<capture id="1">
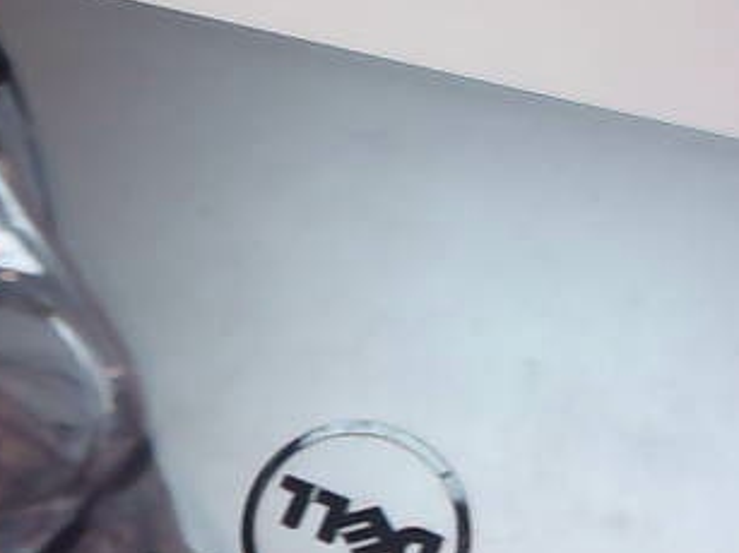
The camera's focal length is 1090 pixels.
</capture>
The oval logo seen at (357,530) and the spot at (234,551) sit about 2.2cm from each other.
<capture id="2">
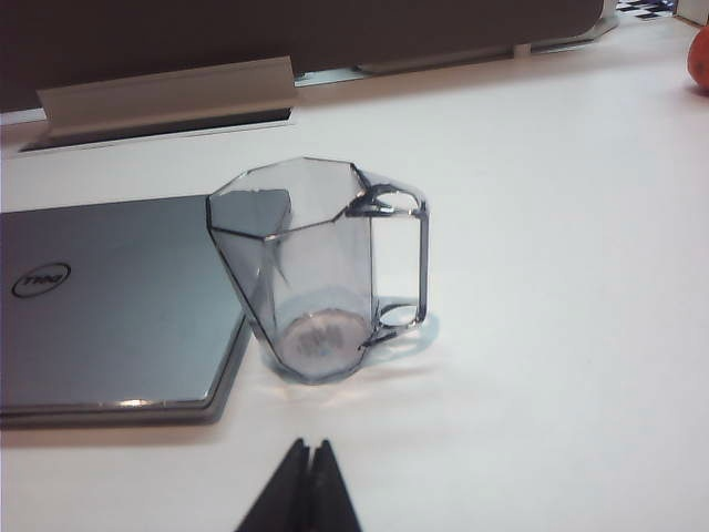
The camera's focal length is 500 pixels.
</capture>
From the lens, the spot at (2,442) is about 27.1cm away.
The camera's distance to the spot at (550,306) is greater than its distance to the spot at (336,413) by 4.4cm.
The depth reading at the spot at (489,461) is 22.6cm.
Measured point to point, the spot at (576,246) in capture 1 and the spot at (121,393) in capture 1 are 9.8cm apart.
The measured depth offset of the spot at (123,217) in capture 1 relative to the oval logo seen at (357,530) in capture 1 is 4.5cm.
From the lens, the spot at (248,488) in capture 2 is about 23.1cm away.
